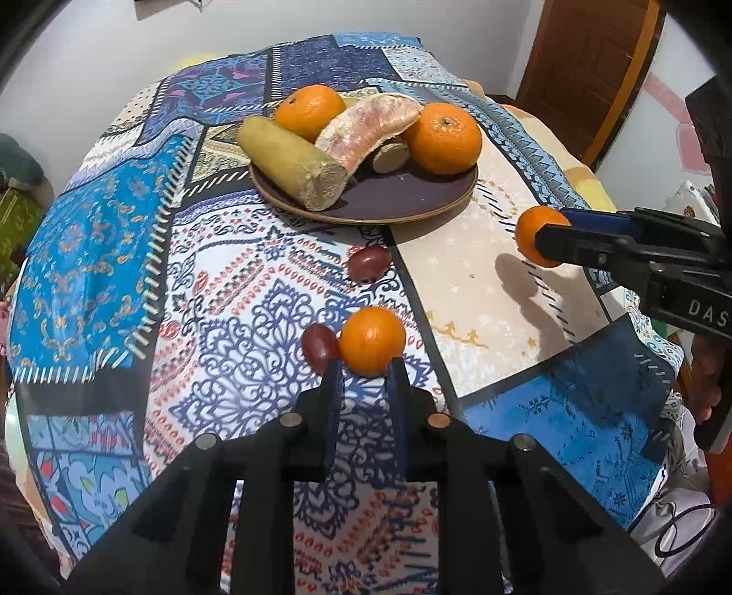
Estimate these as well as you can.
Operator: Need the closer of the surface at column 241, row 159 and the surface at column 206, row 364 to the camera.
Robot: the surface at column 206, row 364
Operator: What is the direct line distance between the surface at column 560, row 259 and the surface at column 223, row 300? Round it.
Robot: 0.19 m
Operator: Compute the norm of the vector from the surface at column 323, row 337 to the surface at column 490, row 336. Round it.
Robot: 0.10 m
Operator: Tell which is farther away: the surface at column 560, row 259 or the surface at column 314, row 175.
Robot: the surface at column 314, row 175
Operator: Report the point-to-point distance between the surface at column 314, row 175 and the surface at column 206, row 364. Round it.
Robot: 0.13 m
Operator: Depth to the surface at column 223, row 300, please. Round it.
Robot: 0.16 m
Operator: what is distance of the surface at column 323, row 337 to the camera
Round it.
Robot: 0.14 m
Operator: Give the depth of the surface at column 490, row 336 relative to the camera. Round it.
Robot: 0.15 m
